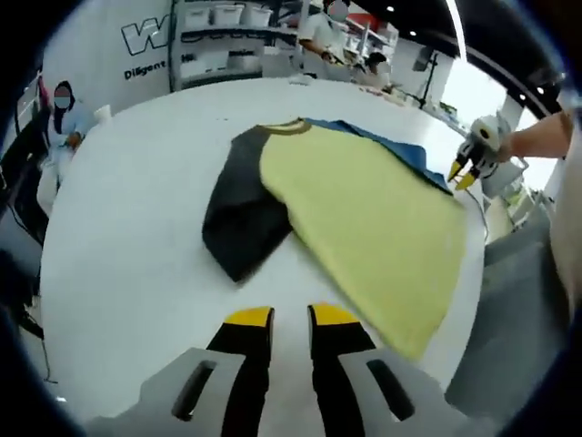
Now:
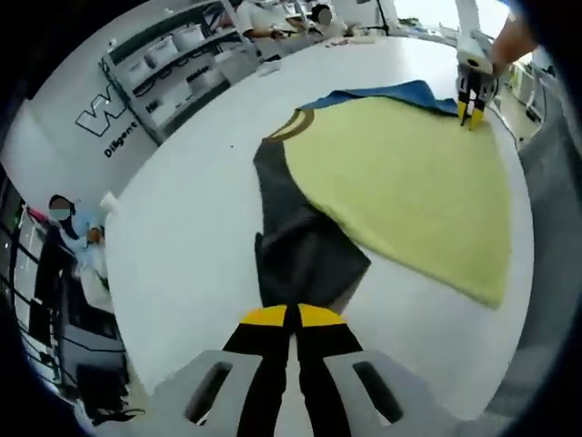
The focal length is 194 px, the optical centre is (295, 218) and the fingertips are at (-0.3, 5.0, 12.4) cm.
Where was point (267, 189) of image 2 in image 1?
[233, 161]
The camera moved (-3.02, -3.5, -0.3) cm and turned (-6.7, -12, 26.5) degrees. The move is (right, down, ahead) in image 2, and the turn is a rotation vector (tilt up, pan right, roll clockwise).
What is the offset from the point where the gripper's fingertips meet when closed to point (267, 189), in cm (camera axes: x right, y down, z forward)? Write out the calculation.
Same point in image 1: (233, 161)
Lens distortion: small
With the camera's turn undone = (233, 161) rotated by (6.7, 12, -26.5) degrees = (250, 164)
Parallax in y = 164 − 189 = -25 px
Pixels from centre = 164 − 218 = -54 px
Depth = (focal length × move down − pixels from centre × move ahead) ÷ parallax = (194 × (-3.5) − (-54) × (-0.3)) ÷ (-25) = (-679 − 16.2) ÷ (-25) = -695.2 ÷ (-25) = 27.8 cm
Right of the camera = (x − centre x) × depth ÷ focal length = (267 − 295) × 27.8 ÷ 194 = -4.0 cm
Down from the camera = (y − centre y) × depth ÷ focal length = (189 − 218) × 27.8 ÷ 194 = -4.2 cm
From the fingertips = (right, down, depth) − fingertips = (-4.0, -4.2, 27.8) − (-0.3, 5.0, 12.4) = (-3.7, -9.2, 15.4) cm
Between the fingers? no
